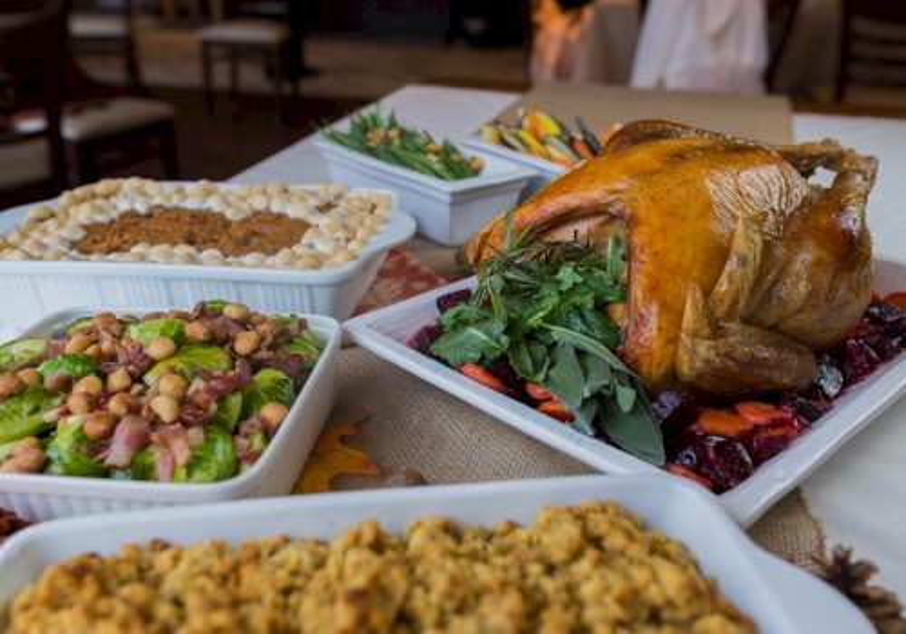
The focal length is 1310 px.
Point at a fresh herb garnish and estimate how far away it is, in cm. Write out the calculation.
Pixel: (557, 334)
Edges: (488, 259), (664, 459)
Size in the image = √((664 - 488)² + (459 - 259)²) = 266 px
Physical size ≈ 21.9 cm
Depth = focal length · physical size / size in the image = 1310 · 21.9 / 266 = 107.9 cm
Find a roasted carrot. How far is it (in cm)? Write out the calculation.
Pixel: (722, 422)
Edges: (698, 417), (751, 430)
Size in the image = √((751 - 698)² + (430 - 417)²) = 55 px
Physical size ≈ 4.2 cm
Depth = focal length · physical size / size in the image = 1310 · 4.2 / 55 = 100.0 cm
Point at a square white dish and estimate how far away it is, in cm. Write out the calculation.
Pixel: (433, 192)
Edges: (328, 167), (515, 203)
Size in the image = √((515 - 328)² + (203 - 167)²) = 190 px
Physical size ≈ 21.2 cm
Depth = focal length · physical size / size in the image = 1310 · 21.2 / 190 = 146.2 cm
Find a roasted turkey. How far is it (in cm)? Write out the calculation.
Pixel: (716, 252)
Edges: (520, 205), (868, 292)
Size in the image = √((868 - 520)² + (292 - 205)²) = 359 px
Physical size ≈ 29.7 cm
Depth = focal length · physical size / size in the image = 1310 · 29.7 / 359 = 108.4 cm
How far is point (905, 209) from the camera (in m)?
1.61
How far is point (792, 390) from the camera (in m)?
1.07
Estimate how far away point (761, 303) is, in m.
1.08
